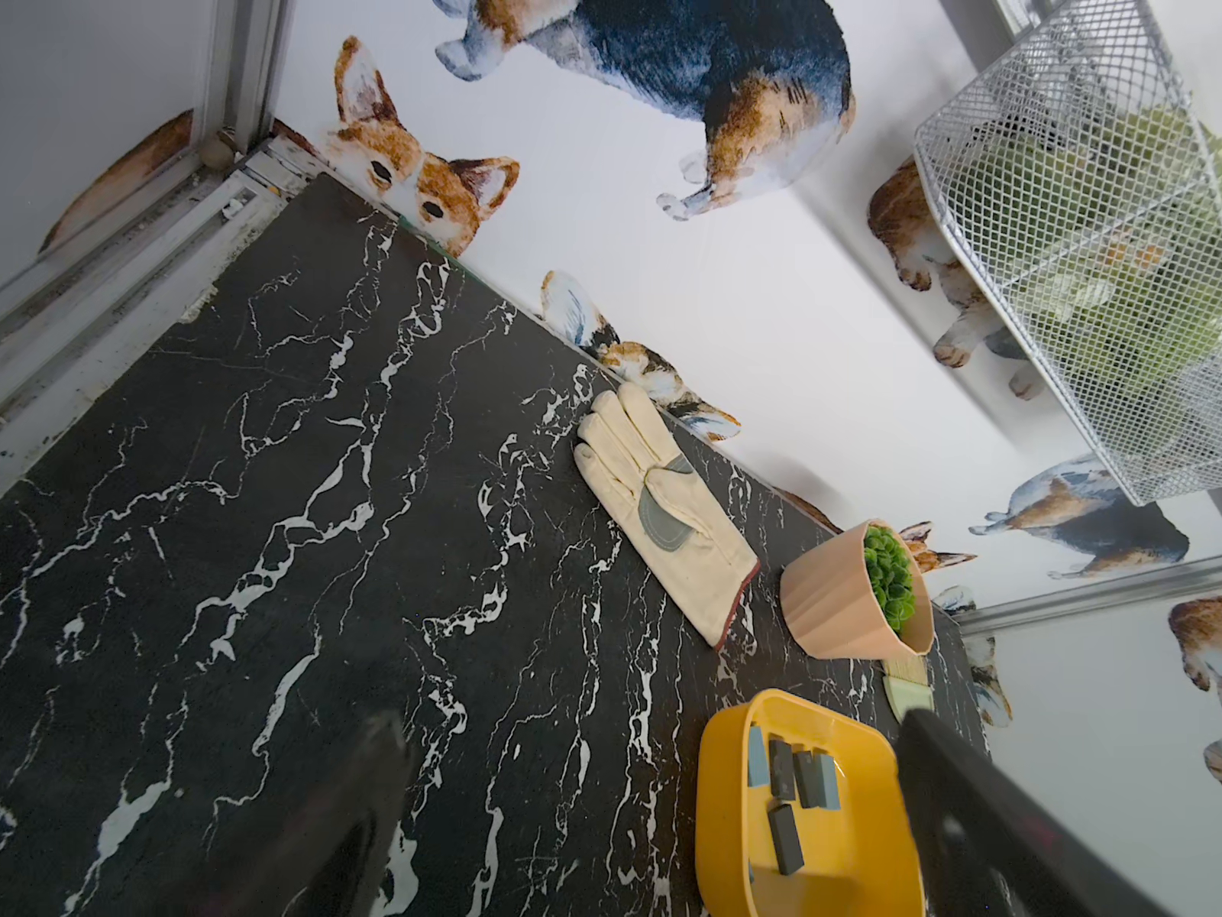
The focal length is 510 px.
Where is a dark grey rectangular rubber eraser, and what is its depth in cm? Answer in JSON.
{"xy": [782, 816], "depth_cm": 45.6}
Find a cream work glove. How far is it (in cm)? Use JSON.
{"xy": [650, 488], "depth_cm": 50.8}
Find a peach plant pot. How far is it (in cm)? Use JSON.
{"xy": [828, 600], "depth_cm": 53.0}
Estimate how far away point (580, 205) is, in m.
0.457
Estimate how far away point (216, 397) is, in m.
0.309
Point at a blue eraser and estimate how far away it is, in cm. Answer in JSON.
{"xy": [828, 762], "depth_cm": 52.3}
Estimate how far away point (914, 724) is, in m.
0.092
